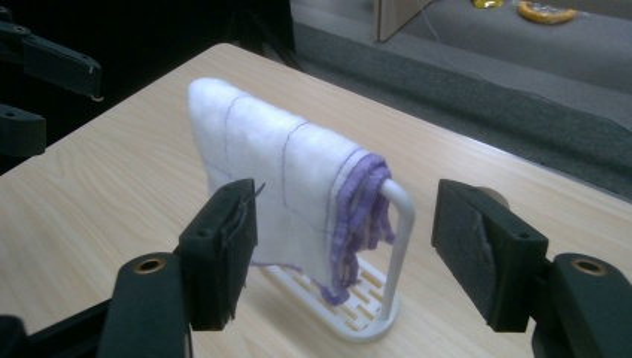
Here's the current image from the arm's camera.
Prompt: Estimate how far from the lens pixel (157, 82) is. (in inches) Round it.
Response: ~22 inches

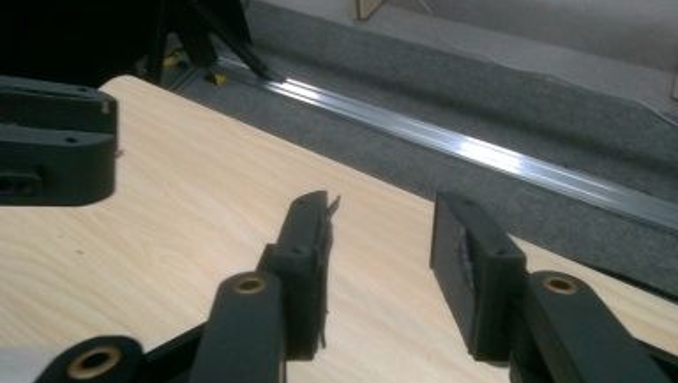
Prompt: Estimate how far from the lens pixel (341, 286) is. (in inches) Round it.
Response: ~13 inches

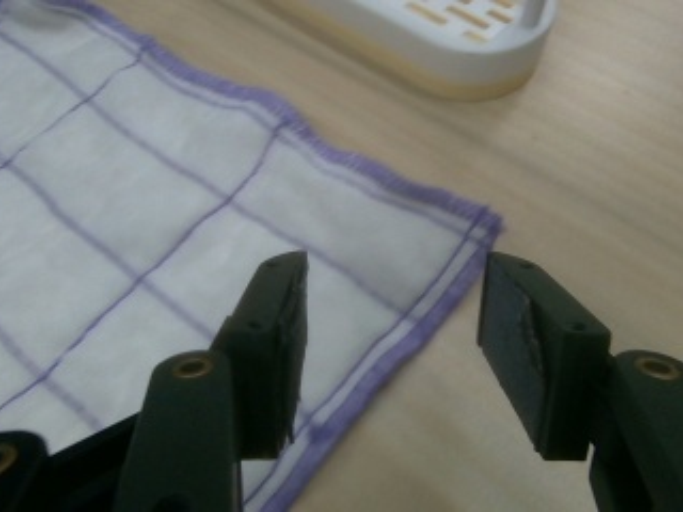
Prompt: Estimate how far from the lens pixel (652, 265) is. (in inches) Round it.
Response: ~6 inches

